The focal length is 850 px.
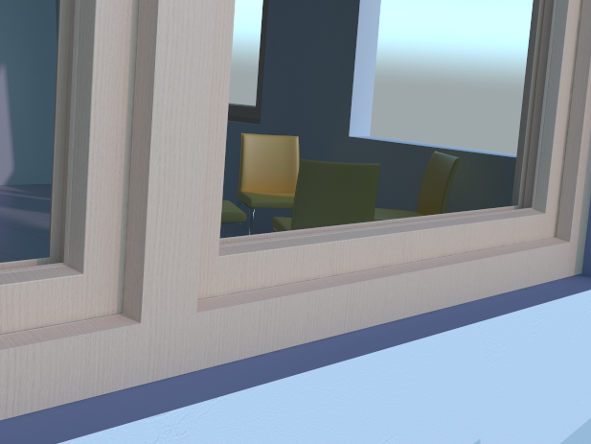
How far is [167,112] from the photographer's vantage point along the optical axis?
0.80 m

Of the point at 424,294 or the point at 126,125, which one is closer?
the point at 126,125

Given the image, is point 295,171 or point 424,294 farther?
point 295,171

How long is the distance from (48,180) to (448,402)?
650 cm

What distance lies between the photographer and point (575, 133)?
146cm

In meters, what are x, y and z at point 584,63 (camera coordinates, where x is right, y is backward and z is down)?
(0.49, -1.43, -0.27)

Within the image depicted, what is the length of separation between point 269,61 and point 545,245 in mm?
4221

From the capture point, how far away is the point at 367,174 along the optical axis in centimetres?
357

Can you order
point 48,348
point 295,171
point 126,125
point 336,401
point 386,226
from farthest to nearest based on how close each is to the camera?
point 295,171
point 386,226
point 336,401
point 126,125
point 48,348

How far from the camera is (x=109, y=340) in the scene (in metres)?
0.79

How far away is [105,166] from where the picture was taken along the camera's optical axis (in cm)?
79

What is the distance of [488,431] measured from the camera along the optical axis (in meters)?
1.23

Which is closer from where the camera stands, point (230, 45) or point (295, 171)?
point (230, 45)

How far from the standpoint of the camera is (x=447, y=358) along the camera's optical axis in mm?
1114

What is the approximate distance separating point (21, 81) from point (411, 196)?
12.4 ft

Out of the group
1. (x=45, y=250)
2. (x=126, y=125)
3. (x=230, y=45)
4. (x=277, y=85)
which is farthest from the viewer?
(x=277, y=85)

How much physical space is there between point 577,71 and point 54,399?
41.6 inches

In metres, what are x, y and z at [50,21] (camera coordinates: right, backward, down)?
(-2.09, -7.13, -1.71)

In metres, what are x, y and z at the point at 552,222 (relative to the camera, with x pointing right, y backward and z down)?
(0.44, -1.48, 0.00)

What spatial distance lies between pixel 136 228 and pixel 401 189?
13.4 feet

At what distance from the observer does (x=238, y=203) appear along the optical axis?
16.0ft

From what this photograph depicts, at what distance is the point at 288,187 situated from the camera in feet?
16.2

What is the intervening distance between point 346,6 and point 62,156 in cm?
441
